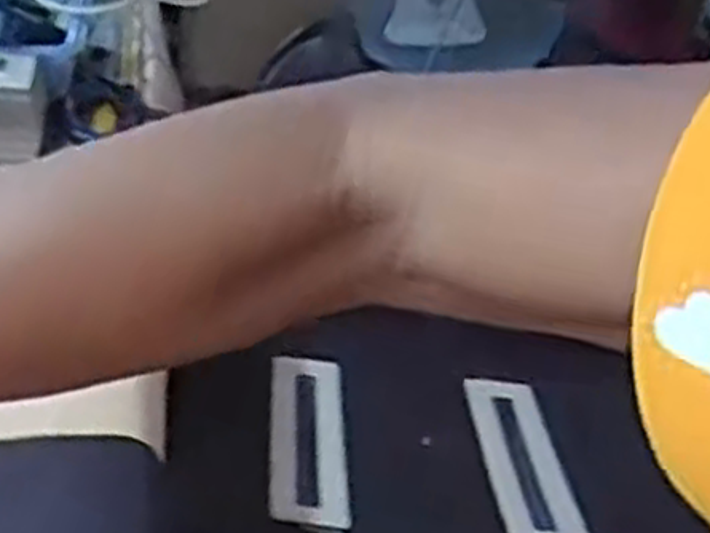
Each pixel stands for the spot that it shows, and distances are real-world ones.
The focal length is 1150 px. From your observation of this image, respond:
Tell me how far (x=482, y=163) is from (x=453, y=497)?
40.1 cm

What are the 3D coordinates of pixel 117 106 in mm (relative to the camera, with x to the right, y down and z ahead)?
(-148, -100, 702)

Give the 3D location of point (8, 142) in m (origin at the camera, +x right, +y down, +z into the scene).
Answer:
(-0.201, -0.071, 0.651)

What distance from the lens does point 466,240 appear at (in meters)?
0.276

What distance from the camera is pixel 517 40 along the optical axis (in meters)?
0.995

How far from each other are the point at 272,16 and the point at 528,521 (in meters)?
0.934

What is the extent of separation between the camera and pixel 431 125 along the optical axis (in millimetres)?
289

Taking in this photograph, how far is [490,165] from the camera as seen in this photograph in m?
0.270

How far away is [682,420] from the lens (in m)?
0.243

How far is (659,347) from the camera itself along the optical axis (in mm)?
239

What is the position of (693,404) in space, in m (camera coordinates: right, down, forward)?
(0.065, 0.026, 0.239)

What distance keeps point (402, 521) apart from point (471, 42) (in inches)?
18.92

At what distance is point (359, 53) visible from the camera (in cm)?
94.9

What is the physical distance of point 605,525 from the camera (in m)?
0.640

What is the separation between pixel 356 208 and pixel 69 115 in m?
0.417

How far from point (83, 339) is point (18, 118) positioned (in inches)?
15.81

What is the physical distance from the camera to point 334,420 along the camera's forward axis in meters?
0.644

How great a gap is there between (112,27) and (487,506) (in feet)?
1.309
